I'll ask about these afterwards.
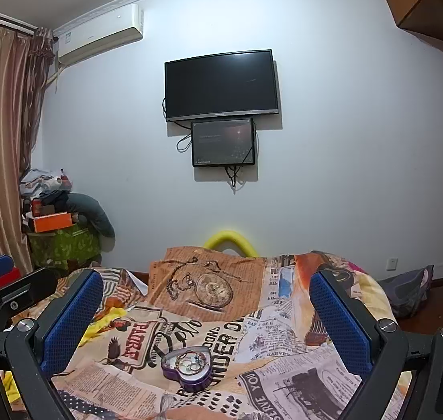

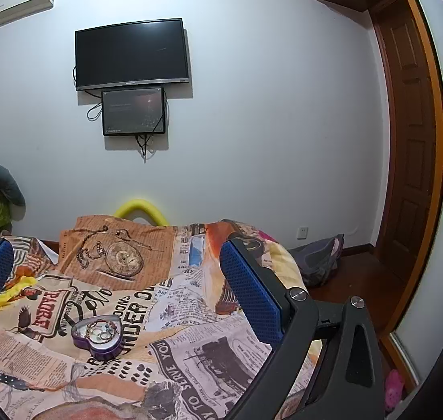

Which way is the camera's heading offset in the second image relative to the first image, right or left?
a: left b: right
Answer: b
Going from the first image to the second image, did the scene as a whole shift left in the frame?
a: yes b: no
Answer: a
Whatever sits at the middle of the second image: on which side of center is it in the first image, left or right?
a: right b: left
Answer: a
